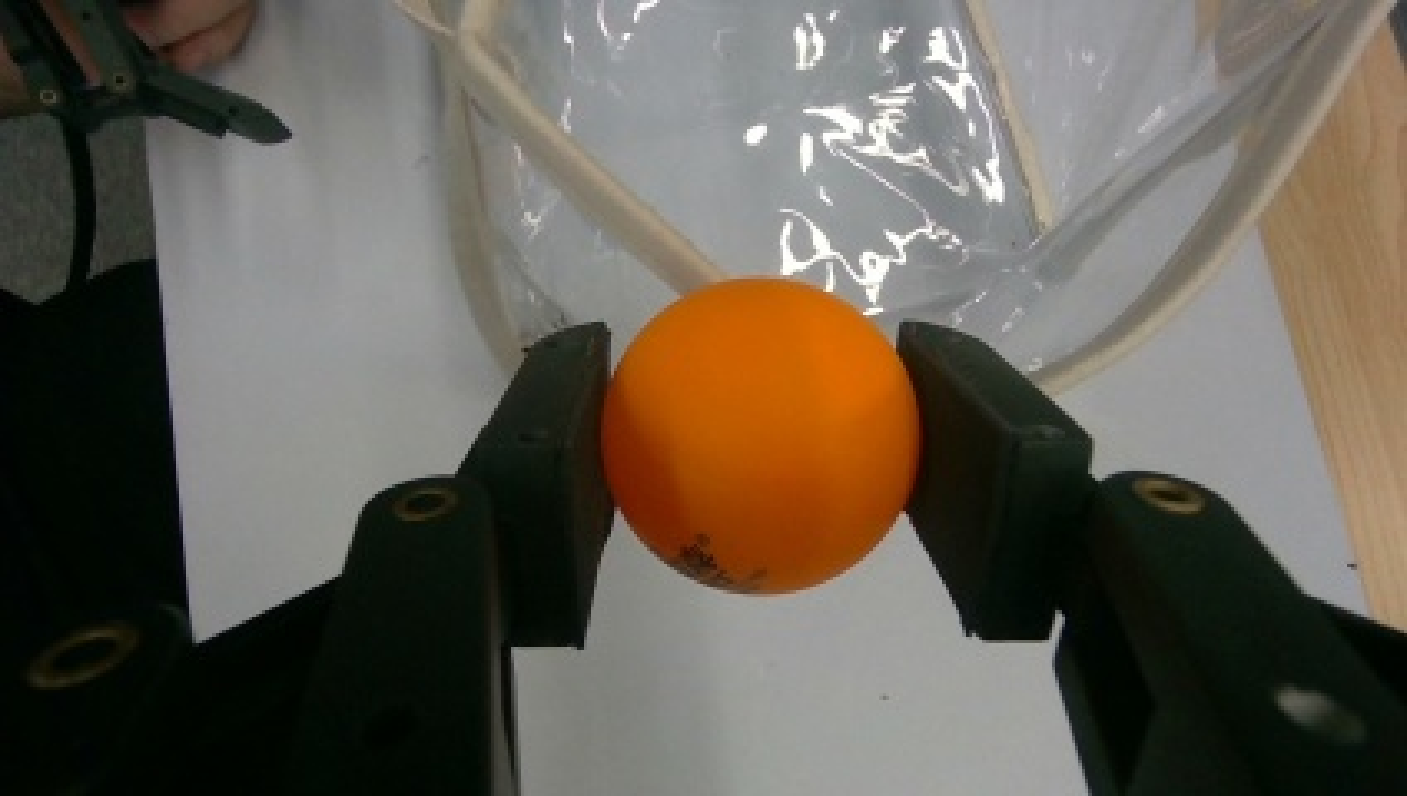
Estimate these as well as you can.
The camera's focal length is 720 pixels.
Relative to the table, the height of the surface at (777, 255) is 0.0cm.
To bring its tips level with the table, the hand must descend 20.4cm.
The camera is 31.7cm above the table.
